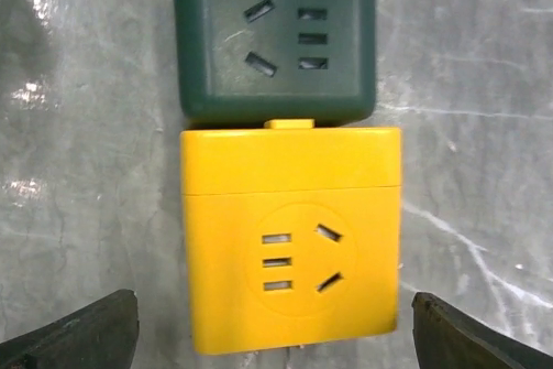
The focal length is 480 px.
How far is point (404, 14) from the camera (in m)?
0.196
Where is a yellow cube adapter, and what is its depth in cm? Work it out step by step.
Location: (290, 184)
Opposite edges: (290, 121), (300, 344)
Span in the image = √((300 - 290)² + (344 - 121)²) = 223 px
Real span ≈ 6.0 cm
Depth = focal length × real span / span in the image = 480 × 6.0 / 223 = 12.9 cm
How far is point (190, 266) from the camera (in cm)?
12.5
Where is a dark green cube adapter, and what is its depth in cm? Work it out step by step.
Location: (274, 36)
Opposite edges: (178, 52), (374, 52)
Span in the image = 374 - 178 = 196 px
Real span ≈ 5.3 cm
Depth = focal length × real span / span in the image = 480 × 5.3 / 196 = 13.0 cm
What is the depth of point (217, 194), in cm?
12.1
